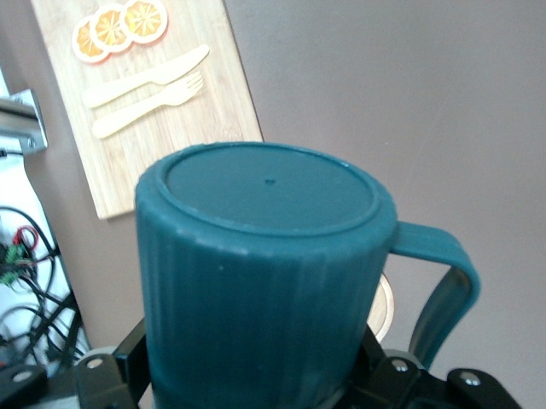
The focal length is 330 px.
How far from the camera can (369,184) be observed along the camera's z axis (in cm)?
10.2

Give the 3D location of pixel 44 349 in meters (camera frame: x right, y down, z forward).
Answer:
(-0.333, 0.204, 0.472)

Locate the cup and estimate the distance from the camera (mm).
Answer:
(265, 273), 75 mm

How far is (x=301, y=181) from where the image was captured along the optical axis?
0.100 m

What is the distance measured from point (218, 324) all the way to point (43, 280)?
52.0 centimetres

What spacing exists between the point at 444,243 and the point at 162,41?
1.379 ft

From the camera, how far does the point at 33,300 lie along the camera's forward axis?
483 mm

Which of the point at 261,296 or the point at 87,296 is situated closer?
the point at 261,296

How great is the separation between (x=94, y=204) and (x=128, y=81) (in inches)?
6.80

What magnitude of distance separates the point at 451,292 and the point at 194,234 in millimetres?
94

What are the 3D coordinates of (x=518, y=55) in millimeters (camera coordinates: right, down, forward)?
(276, -174, 374)

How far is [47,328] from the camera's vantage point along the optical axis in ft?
1.558

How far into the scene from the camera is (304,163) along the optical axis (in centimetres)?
11.1

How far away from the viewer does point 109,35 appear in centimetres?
41.1

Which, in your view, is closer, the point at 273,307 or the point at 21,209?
the point at 273,307

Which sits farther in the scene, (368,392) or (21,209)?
(21,209)

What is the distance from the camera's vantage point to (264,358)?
0.088 metres

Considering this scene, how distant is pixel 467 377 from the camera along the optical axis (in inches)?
3.88
